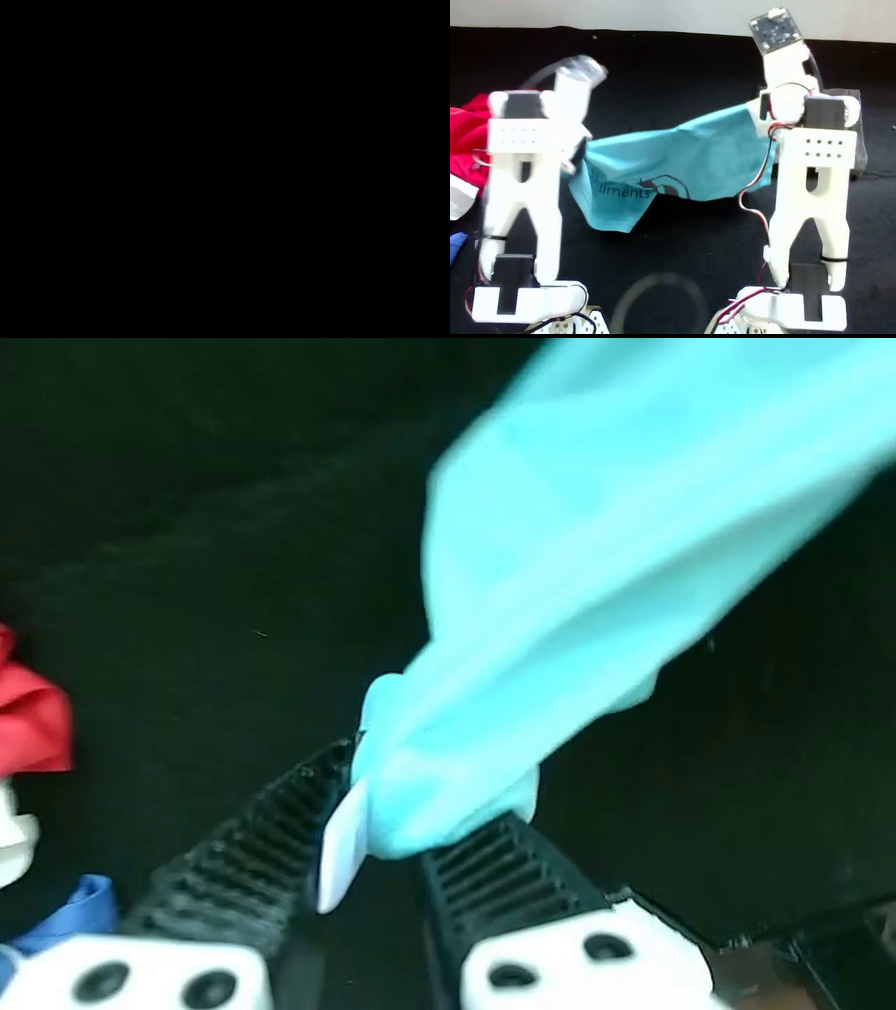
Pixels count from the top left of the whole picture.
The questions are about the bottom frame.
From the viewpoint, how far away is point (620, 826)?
0.248 meters

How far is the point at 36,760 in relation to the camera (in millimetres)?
234

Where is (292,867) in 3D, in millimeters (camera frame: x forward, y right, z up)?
(93, -20, -30)

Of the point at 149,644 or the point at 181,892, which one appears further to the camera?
the point at 149,644

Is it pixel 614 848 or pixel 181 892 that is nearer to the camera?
pixel 181 892

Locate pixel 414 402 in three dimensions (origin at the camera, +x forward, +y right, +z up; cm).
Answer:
(19.2, -0.5, 7.9)

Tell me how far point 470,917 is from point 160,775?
18.6 cm

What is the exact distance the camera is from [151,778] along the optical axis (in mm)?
240

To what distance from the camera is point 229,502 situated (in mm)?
203

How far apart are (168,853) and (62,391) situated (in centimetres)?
16.8

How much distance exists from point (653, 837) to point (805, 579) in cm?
11.0

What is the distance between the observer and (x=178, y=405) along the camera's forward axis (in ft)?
0.633

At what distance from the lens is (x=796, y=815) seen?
0.803 ft

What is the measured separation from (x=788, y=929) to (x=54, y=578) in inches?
12.27

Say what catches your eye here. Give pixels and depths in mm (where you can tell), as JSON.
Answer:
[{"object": "small white tag", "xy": [339, 849]}, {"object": "blue scrap", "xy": [78, 912], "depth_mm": 259}]

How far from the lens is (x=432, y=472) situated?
7.84 inches

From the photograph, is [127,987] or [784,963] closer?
[127,987]

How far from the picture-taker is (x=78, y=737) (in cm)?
23.6
